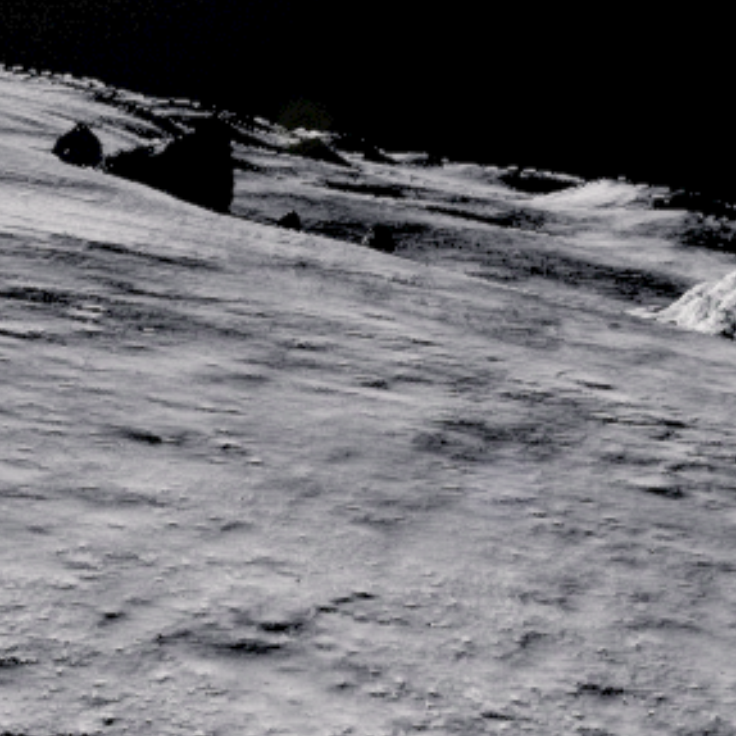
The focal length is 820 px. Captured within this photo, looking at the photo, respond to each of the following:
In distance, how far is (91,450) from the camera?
12992mm

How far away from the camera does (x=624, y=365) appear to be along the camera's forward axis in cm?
2900

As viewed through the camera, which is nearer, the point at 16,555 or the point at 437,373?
the point at 16,555

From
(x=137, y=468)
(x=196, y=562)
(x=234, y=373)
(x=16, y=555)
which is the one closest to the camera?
(x=16, y=555)

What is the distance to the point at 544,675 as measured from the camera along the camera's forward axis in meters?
9.49

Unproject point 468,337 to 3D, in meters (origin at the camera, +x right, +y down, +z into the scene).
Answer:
(3.50, -1.17, 28.41)

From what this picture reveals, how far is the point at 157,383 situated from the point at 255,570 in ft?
24.1

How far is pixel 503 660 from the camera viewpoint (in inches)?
379

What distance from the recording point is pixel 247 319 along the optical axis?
24.1 m

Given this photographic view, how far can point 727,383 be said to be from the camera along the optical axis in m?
29.5

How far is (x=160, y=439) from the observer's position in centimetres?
1400

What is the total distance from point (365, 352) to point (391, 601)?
43.5 ft

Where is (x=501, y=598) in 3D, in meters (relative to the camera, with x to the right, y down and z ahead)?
(1.76, 2.95, 11.05)

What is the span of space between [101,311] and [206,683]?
14945 millimetres

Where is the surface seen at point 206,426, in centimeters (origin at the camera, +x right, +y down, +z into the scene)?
(-289, 99, 1506)

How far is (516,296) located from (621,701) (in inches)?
1270

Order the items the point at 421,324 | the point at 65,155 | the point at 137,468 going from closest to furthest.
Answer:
the point at 137,468, the point at 421,324, the point at 65,155

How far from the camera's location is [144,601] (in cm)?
931

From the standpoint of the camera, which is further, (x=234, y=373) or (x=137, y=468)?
(x=234, y=373)

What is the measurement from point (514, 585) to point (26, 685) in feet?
20.7

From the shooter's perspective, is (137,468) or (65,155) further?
(65,155)

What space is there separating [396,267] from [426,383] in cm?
2078

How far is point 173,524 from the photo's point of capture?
11185 mm
